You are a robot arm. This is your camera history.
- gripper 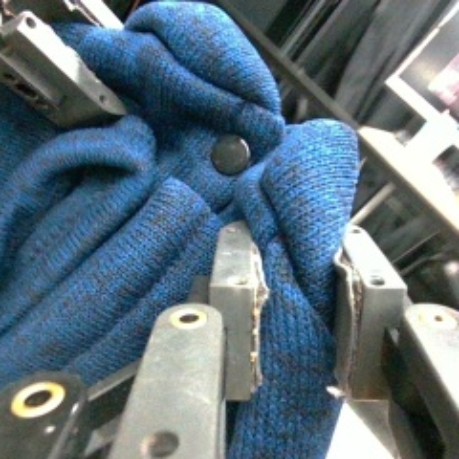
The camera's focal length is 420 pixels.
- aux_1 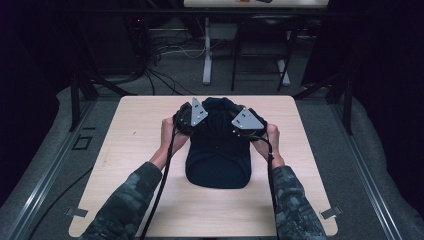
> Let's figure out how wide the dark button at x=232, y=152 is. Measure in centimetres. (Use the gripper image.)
1.1 cm
